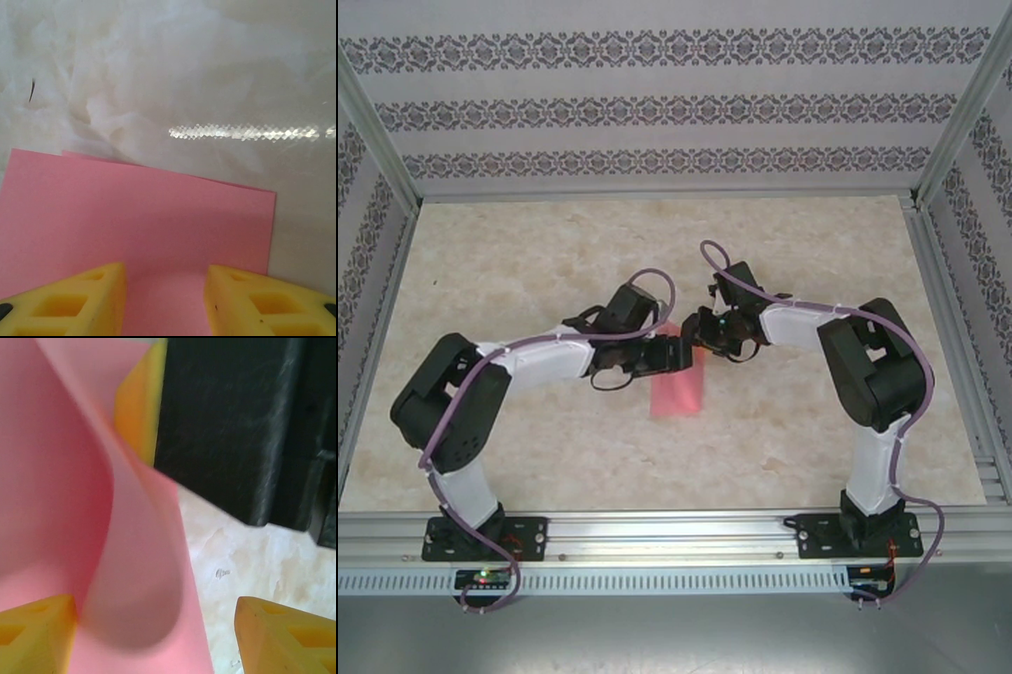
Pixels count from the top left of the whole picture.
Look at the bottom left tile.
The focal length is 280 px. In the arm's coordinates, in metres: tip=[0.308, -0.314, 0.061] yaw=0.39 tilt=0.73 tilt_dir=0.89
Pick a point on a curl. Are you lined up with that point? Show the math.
Curl: pixel (141, 576)
Going straight down, the gripper lands at: (95, 570)
Gap right in the picture ≈ 0.025 m
Gap up in the picture ≈ -0.008 m
Picture right, in the arm's axes = (cos(yaw), sin(yaw)) = (cos(0.39), sin(0.39)) = (0.925, 0.380)
Picture up, in the arm's axes = (-sin(yaw), cos(yaw)) = (-0.380, 0.925)
Move = gap right * picture right + gap up * picture up = 0.025 * (0.925, 0.380) + (-0.008) * (-0.380, 0.925) = (0.026, 0.002) m
Target = tip + move = (0.308, -0.314) + (0.026, 0.002) = (0.334, -0.312) m
Length of the move = sqrt(0.026^2 + 0.002^2) = 0.026 m
Lined up (within 0.02 m)? 0.026 >= 0.02, so no
